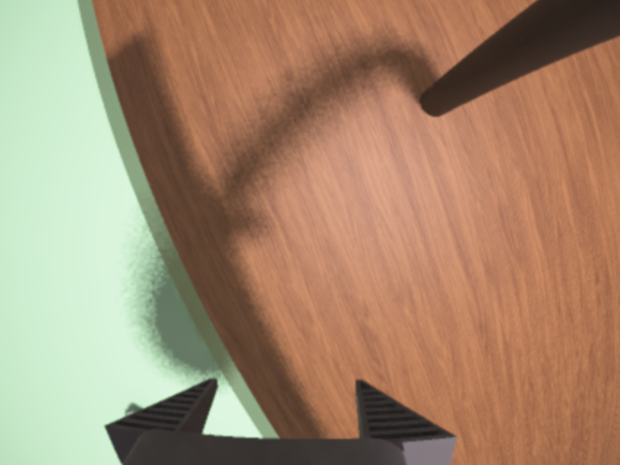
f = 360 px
[request] Pixel x=573, y=452 — depth?
A: 711 mm B: 1140 mm
[reply] B
[request] From where this photo was taken, how far away is pixel x=354, y=50?
A: 492 mm B: 959 mm
[reply] B
[request] How far off is pixel x=516, y=370 from whoever took this picture?
A: 1085 mm B: 2033 mm
[reply] A
[request] Depth of pixel x=394, y=123 from the viewer?
A: 987 mm B: 513 mm C: 3652 mm D: 1899 mm
[reply] A
[request] i need the depth for pixel x=218, y=95
A: 3095 mm B: 1002 mm C: 1459 mm D: 2125 mm
[reply] B
[request] What's the range from the camera to pixel x=429, y=372?
A: 1102 mm B: 4172 mm C: 2144 mm
[reply] A
[request] From this vantage point, how far off is pixel x=398, y=205?
A: 2766 mm B: 622 mm C: 1023 mm D: 1682 mm
[reply] C
[request] How far is it from pixel x=573, y=452 over to pixel x=398, y=205?
A: 1507 mm B: 863 mm
[reply] A
